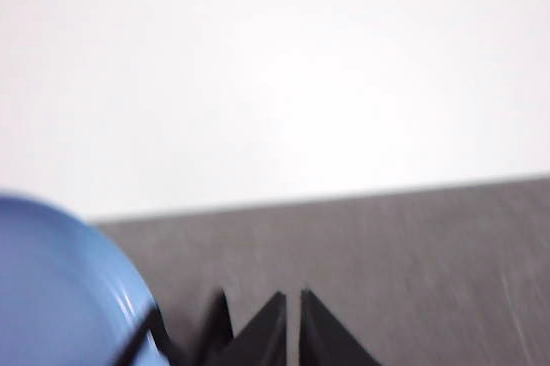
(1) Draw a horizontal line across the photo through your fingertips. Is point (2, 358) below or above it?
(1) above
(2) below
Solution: (2) below
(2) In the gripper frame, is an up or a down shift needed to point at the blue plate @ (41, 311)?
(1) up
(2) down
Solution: (2) down
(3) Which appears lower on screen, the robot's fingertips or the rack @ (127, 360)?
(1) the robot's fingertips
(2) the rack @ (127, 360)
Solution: (2) the rack @ (127, 360)
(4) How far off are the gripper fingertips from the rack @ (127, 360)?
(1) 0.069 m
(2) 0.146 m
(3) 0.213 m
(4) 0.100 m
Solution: (3) 0.213 m
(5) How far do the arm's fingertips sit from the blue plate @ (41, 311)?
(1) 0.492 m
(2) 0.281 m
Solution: (2) 0.281 m
